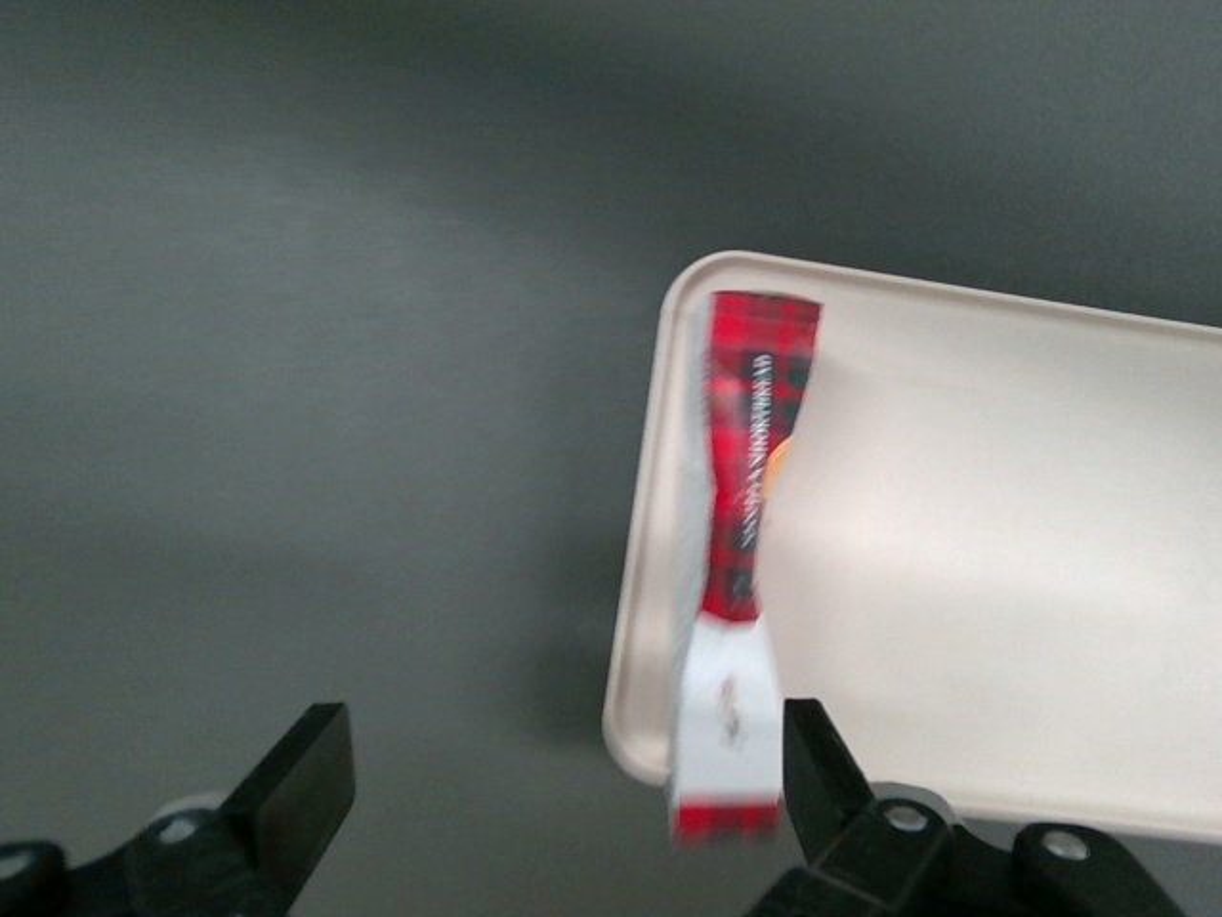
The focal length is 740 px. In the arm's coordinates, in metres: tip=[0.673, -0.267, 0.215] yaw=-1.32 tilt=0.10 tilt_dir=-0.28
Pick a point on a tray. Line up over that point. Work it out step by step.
Tray: at (990, 535)
Spot straight below the gripper: (568, 540)
Error right in the picture ≈ 0.217 m
Error up in the picture ≈ -0.001 m
Picture right, in the arm's axes = (cos(yaw), sin(yaw)) = (cos(-1.32), sin(-1.32)) = (0.248, -0.969)
Picture up, in the arm's axes = (-sin(yaw), cos(yaw)) = (0.969, 0.248)
Move = error right × picture right + error up × picture up = 0.217 × (0.248, -0.969) + (-0.001) × (0.969, 0.248) = (0.053, -0.211) m
Target = tip + move = (0.673, -0.267) + (0.053, -0.211) = (0.726, -0.478) m
Length of the move = √(0.053² + (-0.211)²) = 0.218 m
Lined up already (within 0.02 m)? 0.218 ≥ 0.02, so no
